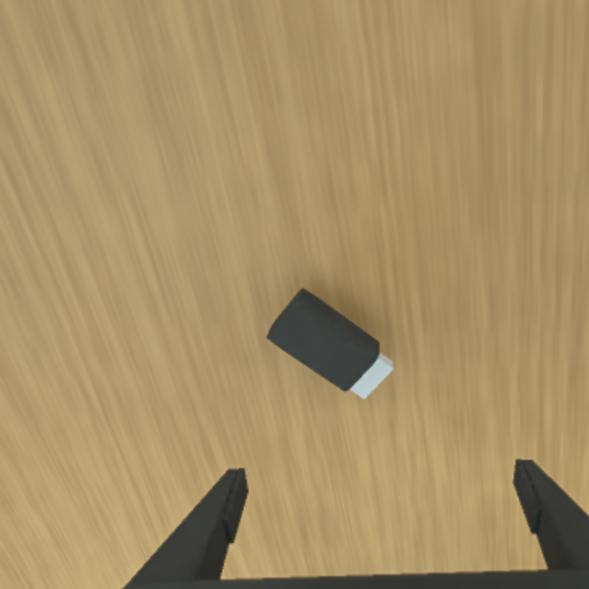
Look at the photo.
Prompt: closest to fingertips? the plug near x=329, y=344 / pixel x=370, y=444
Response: Pretty sure it's the plug near x=329, y=344.

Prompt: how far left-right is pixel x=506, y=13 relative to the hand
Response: It's 41 millimetres right.

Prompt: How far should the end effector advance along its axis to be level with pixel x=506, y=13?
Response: It's 73 millimetres.

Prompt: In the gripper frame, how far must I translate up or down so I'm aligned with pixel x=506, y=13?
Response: It's 120 millimetres up.

